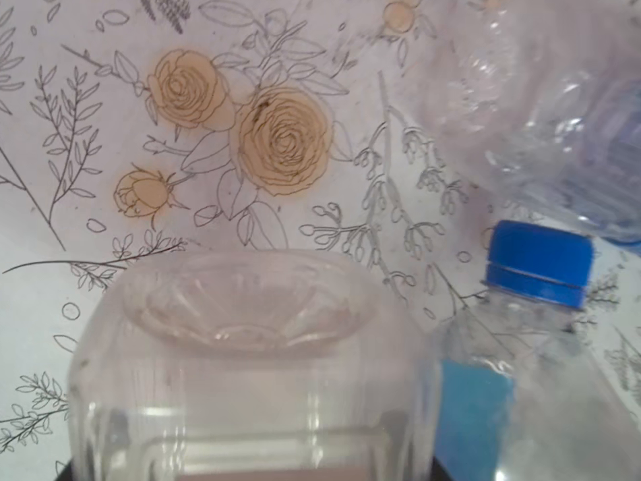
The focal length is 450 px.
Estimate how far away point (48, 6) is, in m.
0.160
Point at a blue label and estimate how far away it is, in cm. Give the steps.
Pixel: (478, 399)
Opposite edges: (436, 434), (500, 440)
Span in pixels = √((500 − 436)² + (440 − 434)²) = 64 px
True span ≈ 2.1 cm
Distance = focal length × true span / span in pixels = 450 × 2.1 / 64 = 14.8 cm
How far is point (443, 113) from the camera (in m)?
0.183
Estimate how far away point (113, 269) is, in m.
0.167
